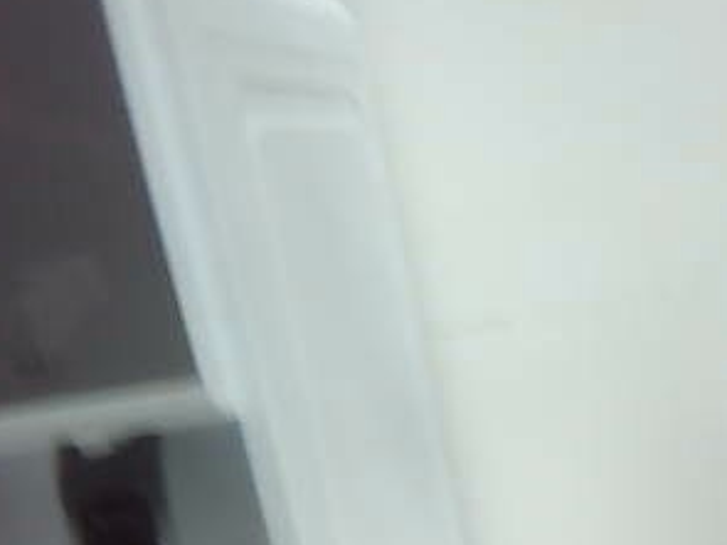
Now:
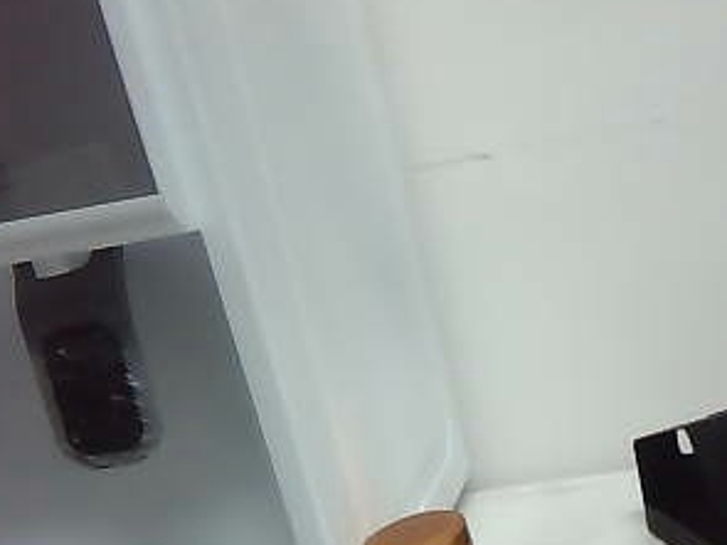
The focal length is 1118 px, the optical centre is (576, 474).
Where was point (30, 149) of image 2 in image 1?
[78, 335]
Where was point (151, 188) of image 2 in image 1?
[189, 371]
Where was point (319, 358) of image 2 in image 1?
[338, 520]
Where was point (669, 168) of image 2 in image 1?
[672, 331]
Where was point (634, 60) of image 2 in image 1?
[640, 232]
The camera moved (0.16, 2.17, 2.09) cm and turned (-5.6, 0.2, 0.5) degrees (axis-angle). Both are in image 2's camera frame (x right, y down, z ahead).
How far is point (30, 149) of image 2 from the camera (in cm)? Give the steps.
In image 1: (78, 335)
Lens distortion: small
Without the rotation = (78, 335) rotated by (5.6, -0.2, -0.5) degrees = (63, 226)
Shift in y = 226 - 149 = 77 px
Pixels from centre = 226 - 474 = -248 px
Depth = (focal length * move down - pixels from centre * move ahead) / shift = (1118 * 2.17 - (-248) * 2.09) / 77 = (2426.06 - (-518.32)) / 77 = 2944.38 / 77 = 38.2 cm
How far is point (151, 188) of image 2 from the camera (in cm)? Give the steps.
In image 1: (189, 371)
Lens distortion: small
Without the rotation = (189, 371) rotated by (5.6, -0.2, -0.5) degrees = (178, 263)
Shift in y = 263 - 188 = 75 px
Pixels from centre = 263 - 474 = -211 px
Depth = (focal length * move down - pixels from centre * move ahead) / shift = (1118 * 2.17 - (-211) * 2.09) / 75 = (2426.06 - (-440.99)) / 75 = 2867.05 / 75 = 38.2 cm
